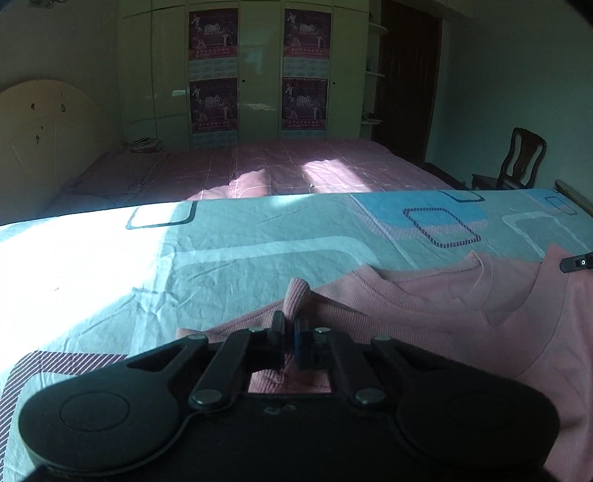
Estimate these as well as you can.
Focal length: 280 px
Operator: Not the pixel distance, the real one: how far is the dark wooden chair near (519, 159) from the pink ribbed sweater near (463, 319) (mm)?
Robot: About 2587 mm apart.
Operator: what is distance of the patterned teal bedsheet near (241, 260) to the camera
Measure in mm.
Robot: Roughly 303 mm.
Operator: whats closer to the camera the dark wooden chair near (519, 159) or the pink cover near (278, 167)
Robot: The closer one is the pink cover.
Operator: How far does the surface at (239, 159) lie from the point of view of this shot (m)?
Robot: It's roughly 1.400 m from the lens.
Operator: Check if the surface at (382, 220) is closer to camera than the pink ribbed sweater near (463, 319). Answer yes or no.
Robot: no
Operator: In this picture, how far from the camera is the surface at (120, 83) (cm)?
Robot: Approximately 164.4 cm.
